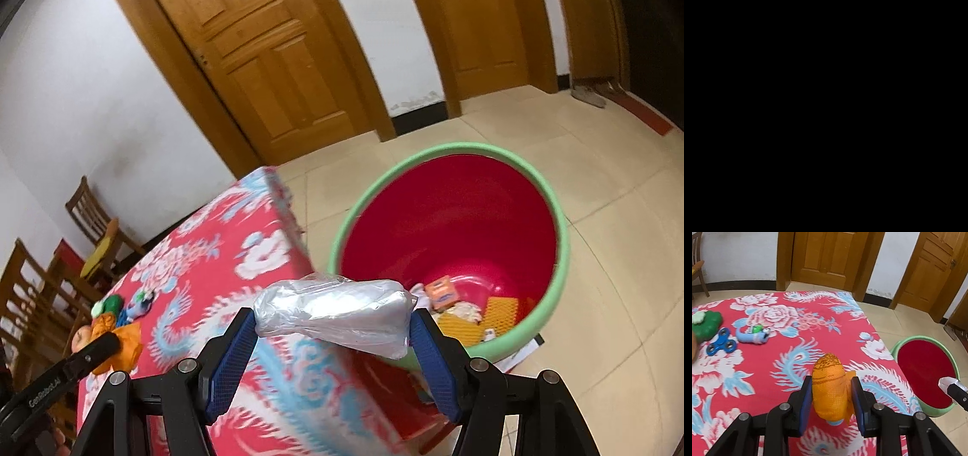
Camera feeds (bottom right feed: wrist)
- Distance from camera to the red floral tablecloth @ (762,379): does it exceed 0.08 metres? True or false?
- True
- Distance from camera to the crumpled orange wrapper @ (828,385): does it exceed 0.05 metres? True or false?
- True
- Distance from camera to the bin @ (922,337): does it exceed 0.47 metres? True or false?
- False
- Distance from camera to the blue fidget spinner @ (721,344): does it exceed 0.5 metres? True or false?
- False
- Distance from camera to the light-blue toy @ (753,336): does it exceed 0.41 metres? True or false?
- False
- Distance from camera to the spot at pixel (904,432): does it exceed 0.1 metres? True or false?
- False
